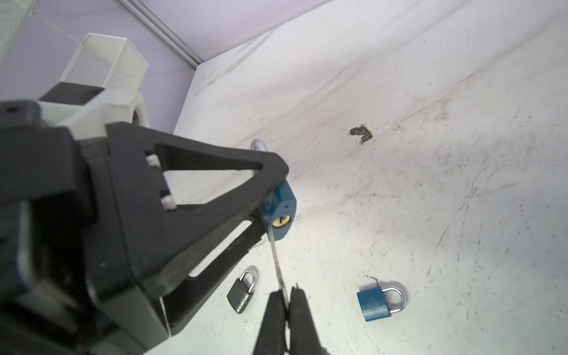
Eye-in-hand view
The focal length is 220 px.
Could you work out the distance between the padlock at 282,204 and point 341,51? (Unit: mm) A rough figure will do.
332
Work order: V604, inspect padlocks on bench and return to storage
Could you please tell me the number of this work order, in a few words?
V604
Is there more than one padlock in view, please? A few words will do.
Yes, there is.
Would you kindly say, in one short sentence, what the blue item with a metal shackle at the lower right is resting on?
It is resting on a white, scuffed surface.
Point 437,313 or the padlock at 282,204: which one is farther away from the camera?
point 437,313
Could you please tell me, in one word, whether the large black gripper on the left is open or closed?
Closed
